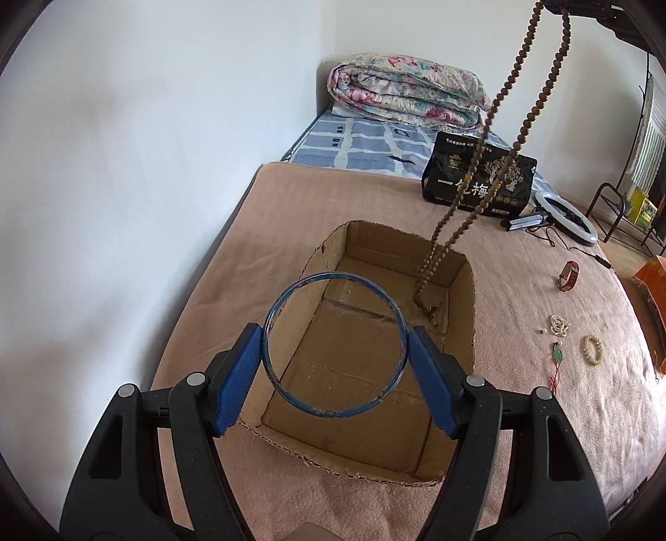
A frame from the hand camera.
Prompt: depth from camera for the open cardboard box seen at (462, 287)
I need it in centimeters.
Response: 27.3 centimeters

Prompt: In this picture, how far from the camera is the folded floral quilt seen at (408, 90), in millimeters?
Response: 870 millimeters

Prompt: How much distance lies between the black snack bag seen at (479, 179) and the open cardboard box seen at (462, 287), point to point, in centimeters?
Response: 27.8 centimeters

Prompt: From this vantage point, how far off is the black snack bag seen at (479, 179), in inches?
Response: 16.7 inches

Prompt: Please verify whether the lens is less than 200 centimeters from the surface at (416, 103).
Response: yes

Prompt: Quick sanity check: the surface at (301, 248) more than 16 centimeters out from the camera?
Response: yes

